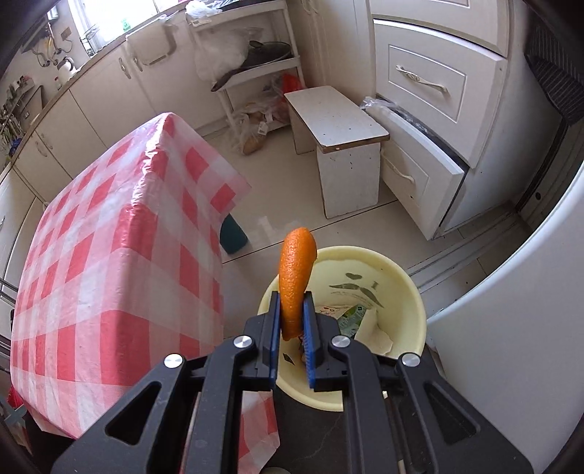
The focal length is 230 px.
**Question:** distance from camera to the pale yellow bin at pixel 401,277? [millimeters] Digits only.
**Answer:** 271

**Question:** Depth of the spot at 431,160 from the viewer? [millimeters] Digits only.
**Answer:** 348

**Question:** Please tell me the depth of the spot at 472,294 as seen from the camera. [millimeters] Digits only.
**Answer:** 218

**Question:** Ranking the spot at 406,240 and the spot at 265,79 by distance from the camera, which comes out farther?
**Answer:** spot at 265,79

